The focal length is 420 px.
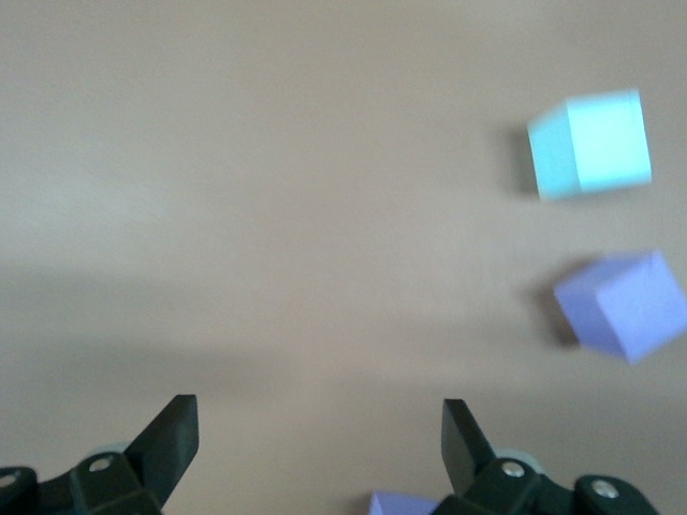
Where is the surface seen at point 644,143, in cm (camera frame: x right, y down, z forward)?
(22.2, -8.9, 30.7)

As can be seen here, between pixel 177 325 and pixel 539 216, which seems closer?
pixel 177 325

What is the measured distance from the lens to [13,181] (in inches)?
12.97

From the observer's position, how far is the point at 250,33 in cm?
34.5

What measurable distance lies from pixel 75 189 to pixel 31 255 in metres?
0.063

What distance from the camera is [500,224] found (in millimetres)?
359

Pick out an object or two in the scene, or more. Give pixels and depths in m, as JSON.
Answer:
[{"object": "loose purple block", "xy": [625, 304], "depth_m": 0.305}, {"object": "light blue block", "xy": [590, 143], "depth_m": 0.304}]

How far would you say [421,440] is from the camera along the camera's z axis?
35.1 cm

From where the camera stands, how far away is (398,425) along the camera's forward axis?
350mm

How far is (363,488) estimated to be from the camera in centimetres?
34.7

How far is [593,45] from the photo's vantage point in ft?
1.207

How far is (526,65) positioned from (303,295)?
28.0 centimetres

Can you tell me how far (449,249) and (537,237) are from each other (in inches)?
3.14

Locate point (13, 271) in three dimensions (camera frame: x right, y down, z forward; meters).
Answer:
(-0.266, 0.008, 0.328)

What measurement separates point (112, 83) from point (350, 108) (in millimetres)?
196

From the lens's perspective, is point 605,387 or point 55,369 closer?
point 55,369

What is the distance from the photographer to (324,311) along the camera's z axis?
34.7cm
